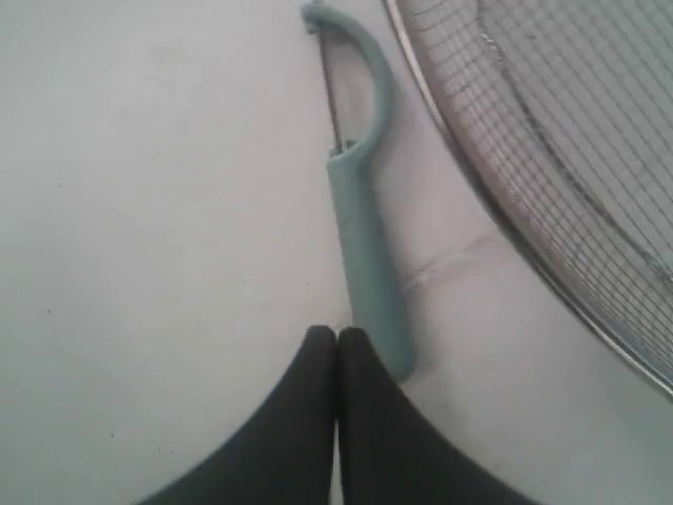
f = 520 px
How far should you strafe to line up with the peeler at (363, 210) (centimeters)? 1.4 centimeters to the right, more or less.
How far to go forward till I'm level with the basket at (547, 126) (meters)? Estimated 0.119 meters.
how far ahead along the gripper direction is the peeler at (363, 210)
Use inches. About 4.1 inches along the axis.
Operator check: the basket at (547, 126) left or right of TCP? Right, judging by the image.
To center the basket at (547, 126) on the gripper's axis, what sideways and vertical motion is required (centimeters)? Go 9.1 centimeters to the right and 3.5 centimeters up.
